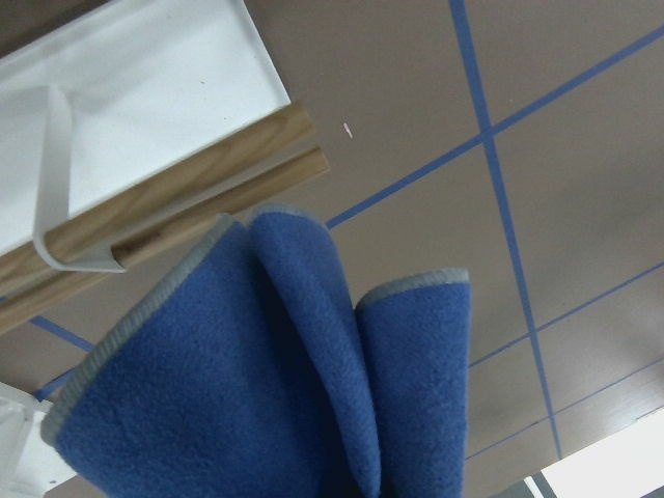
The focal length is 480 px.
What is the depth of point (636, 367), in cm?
85.0
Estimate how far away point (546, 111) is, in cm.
38.2
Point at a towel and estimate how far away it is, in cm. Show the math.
Position in the image: (243, 383)
Endpoints: (92, 351), (466, 351)
Span in the image = 466 − 92 = 374 px
Actual span ≈ 7.5 cm
Distance = focal length × actual span / span in the image = 480 × 7.5 / 374 = 9.6 cm
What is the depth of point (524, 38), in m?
0.332
